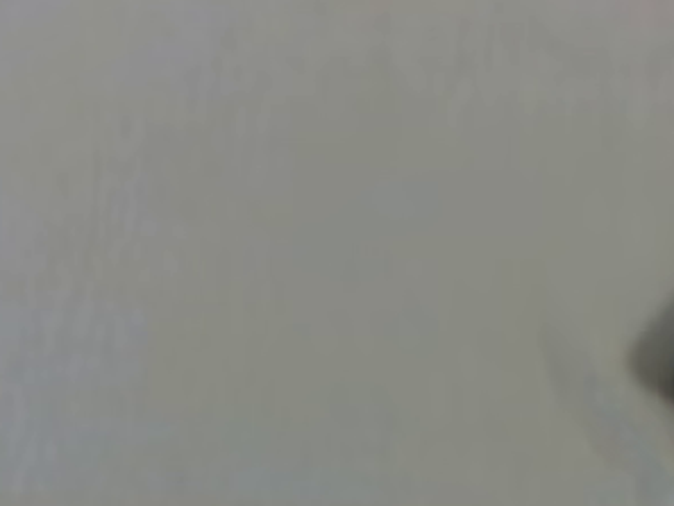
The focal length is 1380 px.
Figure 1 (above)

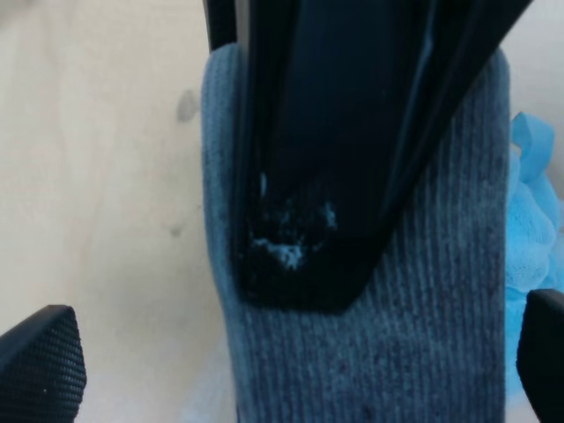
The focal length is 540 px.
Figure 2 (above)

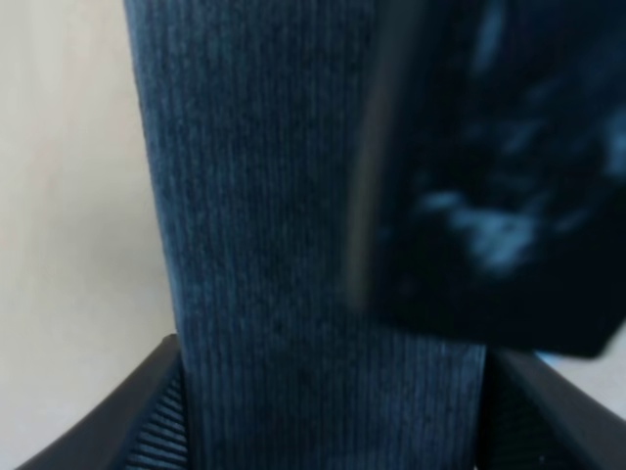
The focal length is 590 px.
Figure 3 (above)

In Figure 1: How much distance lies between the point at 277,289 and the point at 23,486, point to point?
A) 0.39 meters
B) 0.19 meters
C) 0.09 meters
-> C) 0.09 meters
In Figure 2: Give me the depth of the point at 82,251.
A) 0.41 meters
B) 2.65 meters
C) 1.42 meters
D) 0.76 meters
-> A) 0.41 meters
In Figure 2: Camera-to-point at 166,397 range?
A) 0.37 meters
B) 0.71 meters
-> A) 0.37 meters
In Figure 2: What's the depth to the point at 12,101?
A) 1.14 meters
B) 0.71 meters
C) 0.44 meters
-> C) 0.44 meters
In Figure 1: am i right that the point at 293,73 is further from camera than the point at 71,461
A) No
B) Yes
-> B) Yes
